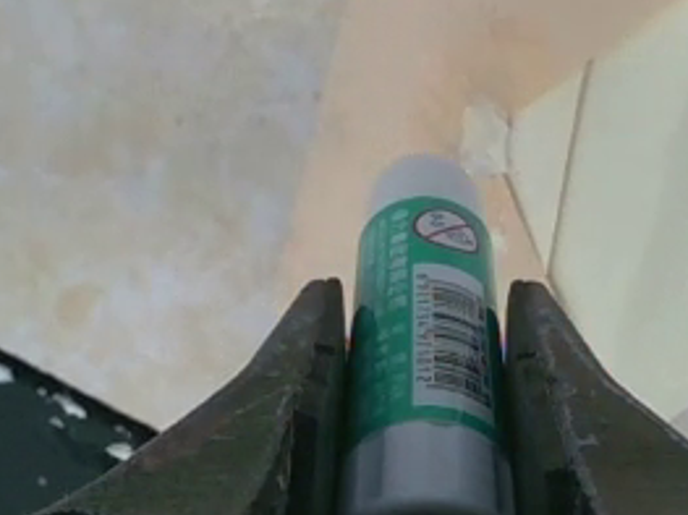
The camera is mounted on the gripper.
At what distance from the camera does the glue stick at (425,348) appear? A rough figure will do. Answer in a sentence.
It's about 5 inches away.
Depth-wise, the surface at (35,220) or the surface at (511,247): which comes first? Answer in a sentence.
The surface at (511,247) is nearer.
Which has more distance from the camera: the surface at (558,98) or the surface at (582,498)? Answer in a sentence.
That's the surface at (558,98).
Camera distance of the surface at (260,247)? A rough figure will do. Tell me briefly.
Around 15 inches.
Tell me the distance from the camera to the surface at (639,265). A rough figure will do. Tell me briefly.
About 13 inches.
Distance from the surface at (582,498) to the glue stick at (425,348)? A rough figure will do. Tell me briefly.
Approximately 2 inches.
